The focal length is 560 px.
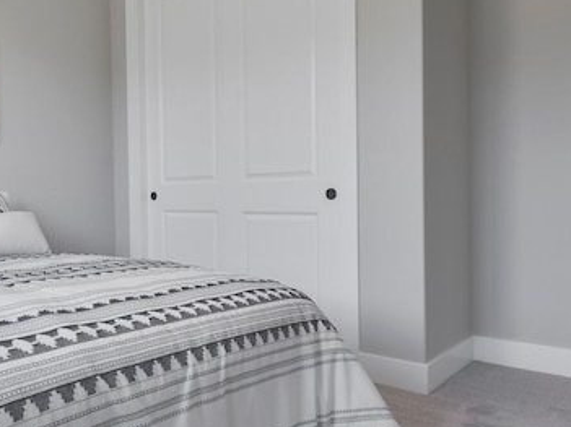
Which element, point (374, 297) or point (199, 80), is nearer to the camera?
point (374, 297)

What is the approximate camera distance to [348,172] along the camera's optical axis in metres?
2.51

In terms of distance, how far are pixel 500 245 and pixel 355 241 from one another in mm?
737

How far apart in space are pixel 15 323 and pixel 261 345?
0.59 m

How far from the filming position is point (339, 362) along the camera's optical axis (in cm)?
165

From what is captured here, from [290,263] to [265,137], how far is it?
653mm

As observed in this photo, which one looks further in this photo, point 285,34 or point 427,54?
point 285,34

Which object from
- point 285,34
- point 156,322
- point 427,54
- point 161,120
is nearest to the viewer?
point 156,322

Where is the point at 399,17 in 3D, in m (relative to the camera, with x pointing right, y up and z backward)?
(0.48, 0.83, -2.32)

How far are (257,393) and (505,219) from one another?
68.0 inches

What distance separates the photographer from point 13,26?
3036mm

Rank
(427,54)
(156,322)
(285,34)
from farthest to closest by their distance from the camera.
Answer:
1. (285,34)
2. (427,54)
3. (156,322)

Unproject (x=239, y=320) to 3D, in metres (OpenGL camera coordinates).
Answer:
(-0.12, -0.27, -1.43)

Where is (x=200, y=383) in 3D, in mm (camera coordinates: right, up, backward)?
(-191, -380, -1272)

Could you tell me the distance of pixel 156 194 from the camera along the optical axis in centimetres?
345

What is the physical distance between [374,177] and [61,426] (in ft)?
5.62

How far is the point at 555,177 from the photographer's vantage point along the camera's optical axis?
2.54 metres

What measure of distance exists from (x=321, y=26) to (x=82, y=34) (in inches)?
66.8

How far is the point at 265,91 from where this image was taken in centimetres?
281

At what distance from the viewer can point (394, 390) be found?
7.89 feet

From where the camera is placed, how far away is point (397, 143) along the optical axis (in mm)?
2350

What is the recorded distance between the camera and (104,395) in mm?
1081

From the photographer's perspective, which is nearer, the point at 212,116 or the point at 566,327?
the point at 566,327
